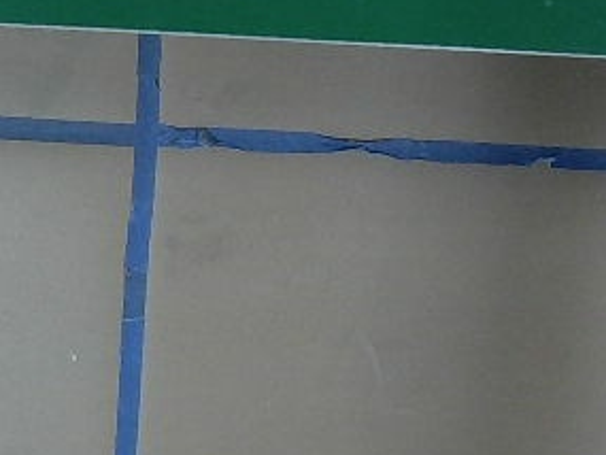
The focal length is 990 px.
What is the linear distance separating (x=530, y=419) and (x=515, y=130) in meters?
0.137

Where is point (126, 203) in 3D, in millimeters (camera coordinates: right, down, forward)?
(-78, -10, 432)

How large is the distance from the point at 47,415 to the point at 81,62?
16.3 cm

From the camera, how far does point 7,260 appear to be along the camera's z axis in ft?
1.409

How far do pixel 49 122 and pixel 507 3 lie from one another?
7.62 inches

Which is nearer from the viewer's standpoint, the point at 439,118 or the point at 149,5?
the point at 149,5

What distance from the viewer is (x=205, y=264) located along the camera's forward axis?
0.445m

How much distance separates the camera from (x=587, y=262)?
0.474m

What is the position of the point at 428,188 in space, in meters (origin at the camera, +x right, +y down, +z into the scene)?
(0.055, -0.018, 0.453)

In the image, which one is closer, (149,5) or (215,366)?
(149,5)

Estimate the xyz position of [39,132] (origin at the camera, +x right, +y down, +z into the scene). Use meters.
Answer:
(-0.114, -0.041, 0.418)

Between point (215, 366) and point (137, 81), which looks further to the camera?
point (215, 366)

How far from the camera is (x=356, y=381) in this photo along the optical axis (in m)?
0.470

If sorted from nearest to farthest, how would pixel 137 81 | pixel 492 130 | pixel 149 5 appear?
1. pixel 149 5
2. pixel 137 81
3. pixel 492 130

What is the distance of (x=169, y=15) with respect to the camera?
0.343 meters

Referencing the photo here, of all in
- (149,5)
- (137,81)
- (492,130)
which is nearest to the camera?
(149,5)

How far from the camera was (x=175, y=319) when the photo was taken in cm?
44.9

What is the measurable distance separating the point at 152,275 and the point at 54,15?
0.472 feet

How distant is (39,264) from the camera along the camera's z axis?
1.418ft

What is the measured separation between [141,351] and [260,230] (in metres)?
0.078

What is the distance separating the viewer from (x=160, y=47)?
0.418 m

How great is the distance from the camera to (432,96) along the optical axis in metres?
0.443

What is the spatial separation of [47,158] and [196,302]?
9.4 centimetres
